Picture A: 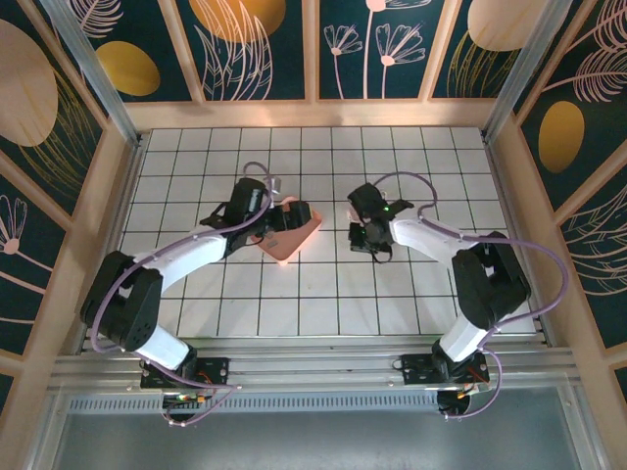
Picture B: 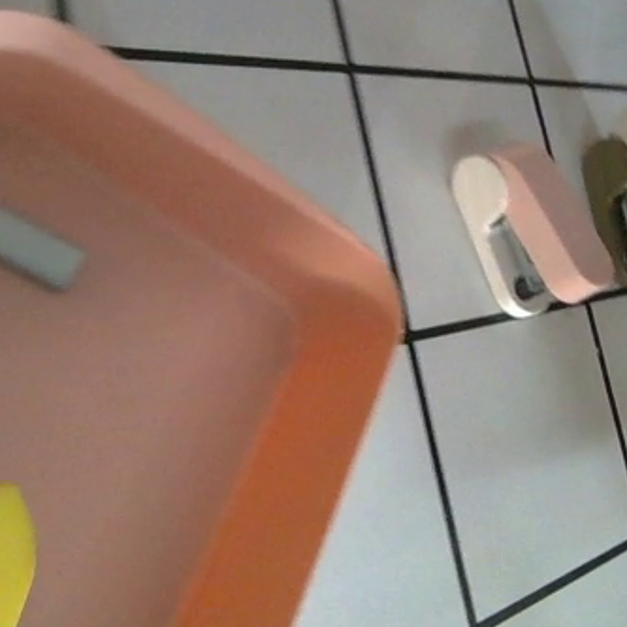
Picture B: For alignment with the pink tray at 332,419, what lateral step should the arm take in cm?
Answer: 1.6cm to the left
